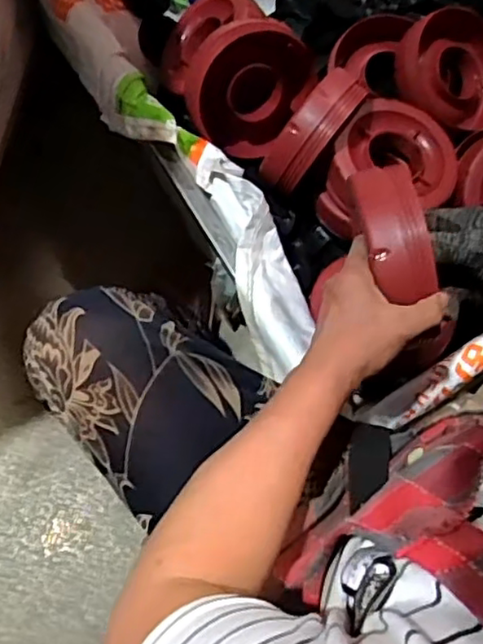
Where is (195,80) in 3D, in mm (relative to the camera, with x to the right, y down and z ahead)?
(-57, -300, 769)

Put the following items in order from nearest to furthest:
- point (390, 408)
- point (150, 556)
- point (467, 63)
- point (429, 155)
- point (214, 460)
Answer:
point (150, 556) < point (214, 460) < point (390, 408) < point (429, 155) < point (467, 63)

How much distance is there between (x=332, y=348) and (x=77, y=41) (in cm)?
60.3

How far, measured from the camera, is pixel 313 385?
45.1 centimetres

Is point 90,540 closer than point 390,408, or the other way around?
point 390,408

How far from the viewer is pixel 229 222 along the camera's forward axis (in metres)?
0.722

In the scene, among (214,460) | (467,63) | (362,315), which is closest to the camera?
(214,460)

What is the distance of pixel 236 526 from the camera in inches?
15.52

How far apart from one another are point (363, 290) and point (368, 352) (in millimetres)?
52

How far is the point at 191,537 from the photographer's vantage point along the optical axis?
1.253 ft

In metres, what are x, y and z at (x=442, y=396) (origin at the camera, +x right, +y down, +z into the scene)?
(0.209, 0.076, 0.655)

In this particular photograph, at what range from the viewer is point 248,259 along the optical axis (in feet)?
2.320

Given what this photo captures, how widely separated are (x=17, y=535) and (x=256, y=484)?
55.1 centimetres

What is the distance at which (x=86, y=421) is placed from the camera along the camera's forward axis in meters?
0.445

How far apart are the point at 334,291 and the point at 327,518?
169 mm

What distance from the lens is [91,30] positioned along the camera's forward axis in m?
0.825

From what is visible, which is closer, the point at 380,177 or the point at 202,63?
the point at 380,177

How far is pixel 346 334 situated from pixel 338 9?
0.757m

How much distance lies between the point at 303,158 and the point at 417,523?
1.685ft

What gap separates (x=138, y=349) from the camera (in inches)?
17.75

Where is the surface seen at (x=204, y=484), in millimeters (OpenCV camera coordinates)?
(-22, 100, 407)

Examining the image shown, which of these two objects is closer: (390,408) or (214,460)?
(214,460)

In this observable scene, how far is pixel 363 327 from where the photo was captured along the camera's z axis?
1.540ft
